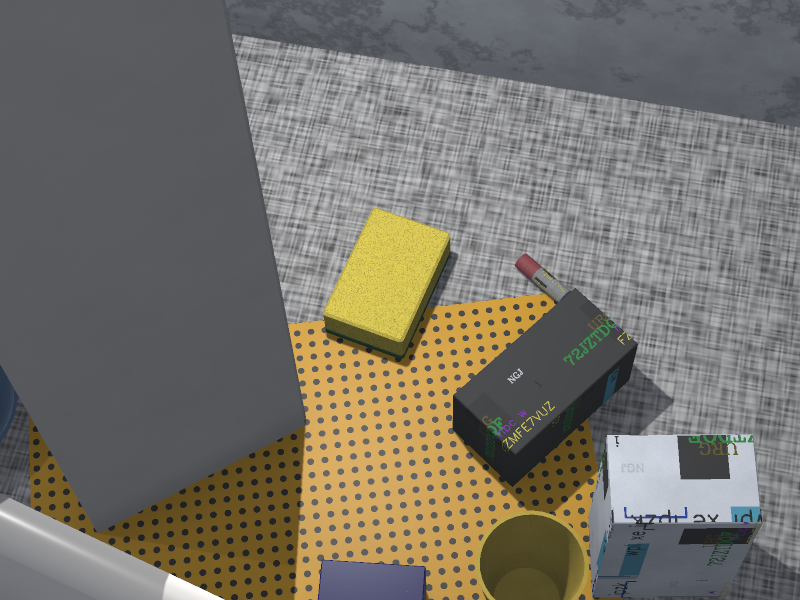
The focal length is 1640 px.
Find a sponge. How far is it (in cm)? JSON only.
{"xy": [387, 283], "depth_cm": 130.9}
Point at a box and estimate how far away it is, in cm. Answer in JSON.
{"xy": [673, 514], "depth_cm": 107.6}
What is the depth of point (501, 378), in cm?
123.1
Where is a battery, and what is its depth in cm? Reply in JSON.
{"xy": [542, 277], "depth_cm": 133.0}
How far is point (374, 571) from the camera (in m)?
1.17
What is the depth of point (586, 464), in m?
1.27
